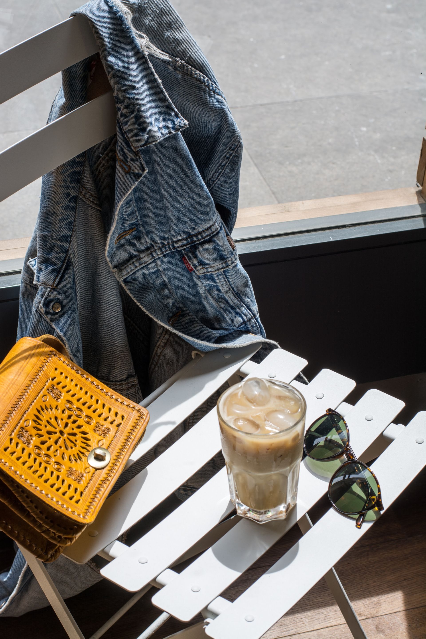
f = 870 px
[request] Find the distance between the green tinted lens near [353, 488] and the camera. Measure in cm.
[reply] Maybe 86.2 centimetres.
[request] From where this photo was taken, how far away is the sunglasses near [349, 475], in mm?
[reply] Depth: 872 millimetres.
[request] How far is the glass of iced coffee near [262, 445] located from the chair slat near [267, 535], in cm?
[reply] Approximately 11.7 centimetres.
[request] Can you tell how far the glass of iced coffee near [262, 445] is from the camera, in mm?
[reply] Close to 787 millimetres.
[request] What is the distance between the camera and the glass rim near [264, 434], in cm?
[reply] Approximately 78.3 centimetres.
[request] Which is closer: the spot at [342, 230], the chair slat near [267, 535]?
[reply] The chair slat near [267, 535] is in front.
